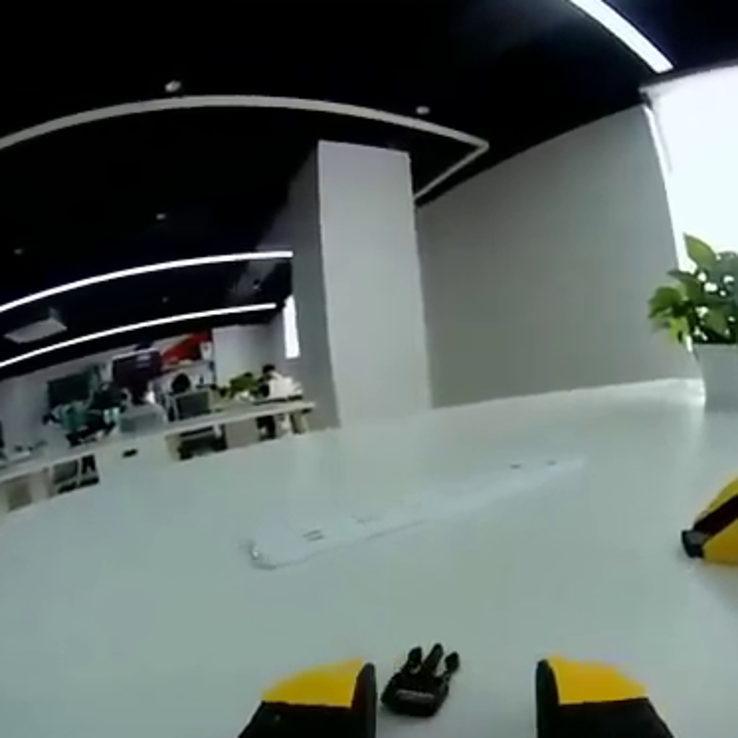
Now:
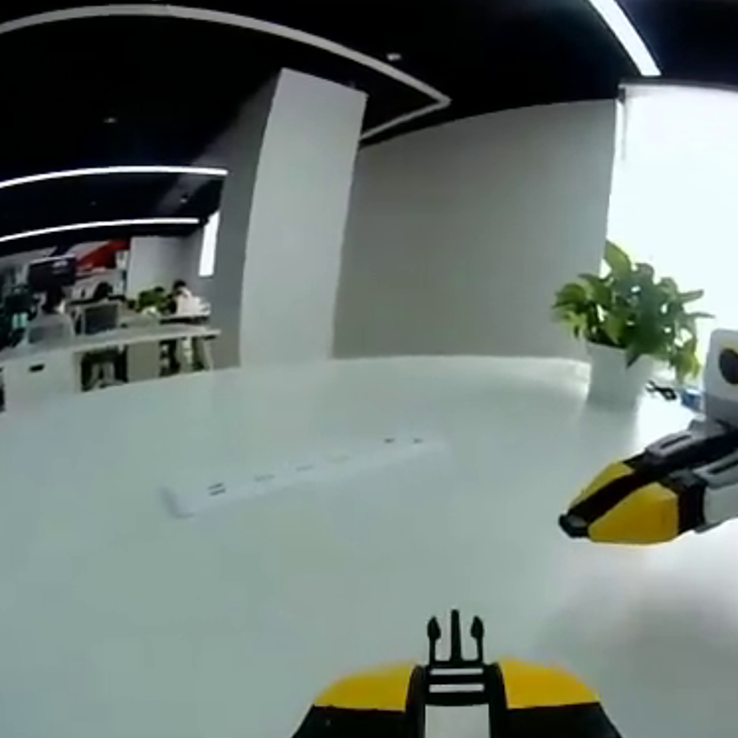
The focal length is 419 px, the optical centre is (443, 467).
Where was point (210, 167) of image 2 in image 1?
[274, 250]
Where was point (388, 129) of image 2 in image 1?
[439, 184]
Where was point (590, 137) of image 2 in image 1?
[632, 148]
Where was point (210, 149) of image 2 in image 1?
[270, 233]
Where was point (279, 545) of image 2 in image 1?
[394, 596]
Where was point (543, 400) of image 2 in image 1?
[663, 414]
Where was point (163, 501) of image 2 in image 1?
[245, 557]
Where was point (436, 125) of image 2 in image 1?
[483, 171]
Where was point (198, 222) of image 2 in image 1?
[276, 307]
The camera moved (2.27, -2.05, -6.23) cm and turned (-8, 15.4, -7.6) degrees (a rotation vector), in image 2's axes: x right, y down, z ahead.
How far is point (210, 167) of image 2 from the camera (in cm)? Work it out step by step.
Match in image 1: (274, 250)
Lens distortion: too large to triangulate
Depth ≈ 276.4 cm
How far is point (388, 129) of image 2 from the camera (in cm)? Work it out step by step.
Match in image 1: (439, 184)
Lens distortion: too large to triangulate
Depth ≈ 254.0 cm
